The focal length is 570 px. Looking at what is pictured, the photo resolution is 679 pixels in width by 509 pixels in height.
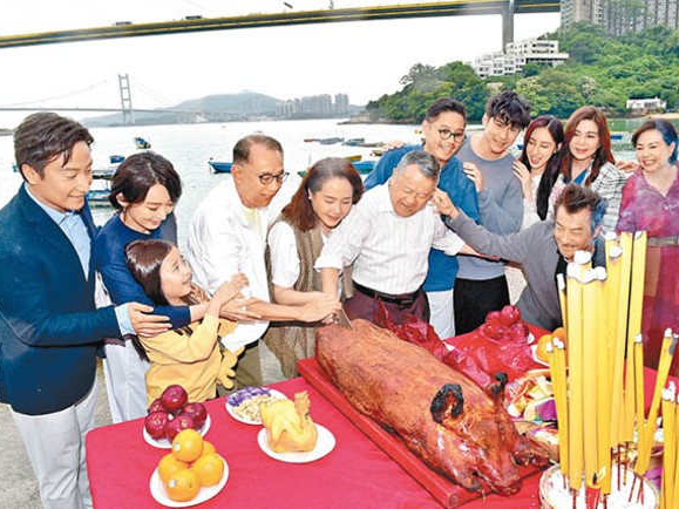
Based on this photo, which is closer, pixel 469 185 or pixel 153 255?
pixel 153 255

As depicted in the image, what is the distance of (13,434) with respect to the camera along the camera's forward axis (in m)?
2.96

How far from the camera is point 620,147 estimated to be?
3.02 meters

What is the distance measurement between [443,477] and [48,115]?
4.84ft

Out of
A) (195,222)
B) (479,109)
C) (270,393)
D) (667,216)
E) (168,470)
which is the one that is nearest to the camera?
(168,470)

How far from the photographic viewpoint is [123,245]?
1.91 meters

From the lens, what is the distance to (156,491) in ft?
4.10

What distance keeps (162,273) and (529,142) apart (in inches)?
79.1

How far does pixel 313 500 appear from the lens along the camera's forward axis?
3.99 feet

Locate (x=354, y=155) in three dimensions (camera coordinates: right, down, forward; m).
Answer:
(0.13, -0.87, 5.04)

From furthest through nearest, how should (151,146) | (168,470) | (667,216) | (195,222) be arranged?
1. (151,146)
2. (667,216)
3. (195,222)
4. (168,470)

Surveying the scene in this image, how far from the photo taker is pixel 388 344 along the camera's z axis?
1569mm

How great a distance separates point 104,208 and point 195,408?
19.4ft

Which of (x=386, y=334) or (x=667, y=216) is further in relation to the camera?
(x=667, y=216)

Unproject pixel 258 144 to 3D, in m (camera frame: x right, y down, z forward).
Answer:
(-0.29, -0.39, 2.04)

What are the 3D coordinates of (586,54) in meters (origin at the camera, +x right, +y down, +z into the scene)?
(1.77, -1.43, 4.10)

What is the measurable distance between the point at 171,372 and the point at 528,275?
59.7 inches

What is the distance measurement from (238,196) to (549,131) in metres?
1.69

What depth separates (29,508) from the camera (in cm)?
239

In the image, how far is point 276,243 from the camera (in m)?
2.24

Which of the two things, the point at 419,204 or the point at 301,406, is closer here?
the point at 301,406

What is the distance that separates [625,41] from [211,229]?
136 inches

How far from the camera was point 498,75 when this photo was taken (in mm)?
4030
